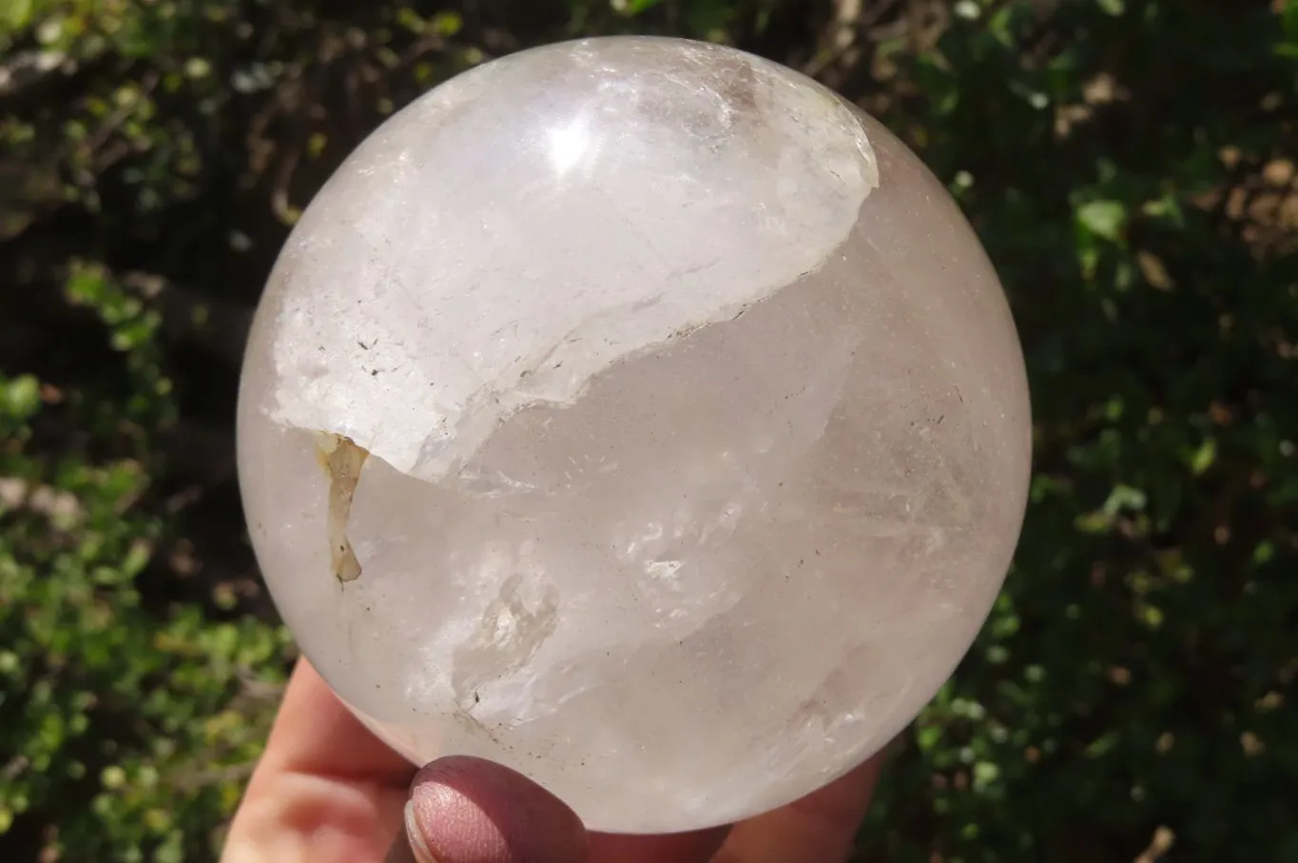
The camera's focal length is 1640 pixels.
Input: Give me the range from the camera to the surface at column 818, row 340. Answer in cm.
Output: 19.1
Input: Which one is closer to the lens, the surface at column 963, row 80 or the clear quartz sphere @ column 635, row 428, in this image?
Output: clear quartz sphere @ column 635, row 428
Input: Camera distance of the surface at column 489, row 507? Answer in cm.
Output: 18.9
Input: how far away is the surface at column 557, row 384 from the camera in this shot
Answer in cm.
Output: 18.8
